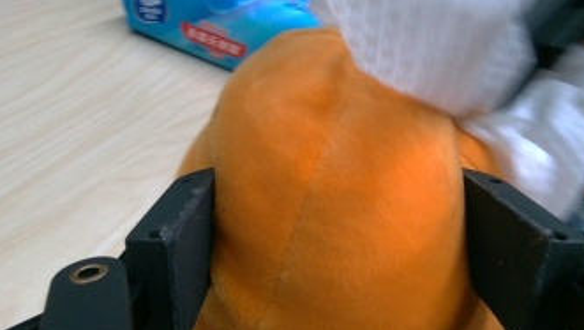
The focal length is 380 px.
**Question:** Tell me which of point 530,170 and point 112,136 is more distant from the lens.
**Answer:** point 112,136

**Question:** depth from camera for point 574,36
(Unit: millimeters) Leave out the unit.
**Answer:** 98

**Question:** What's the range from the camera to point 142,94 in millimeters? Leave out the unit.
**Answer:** 281

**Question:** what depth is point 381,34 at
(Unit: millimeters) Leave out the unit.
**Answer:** 92

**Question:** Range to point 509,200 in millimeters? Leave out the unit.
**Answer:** 76

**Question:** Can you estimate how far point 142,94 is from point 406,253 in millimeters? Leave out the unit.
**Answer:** 255

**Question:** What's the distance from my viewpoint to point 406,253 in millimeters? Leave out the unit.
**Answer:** 73

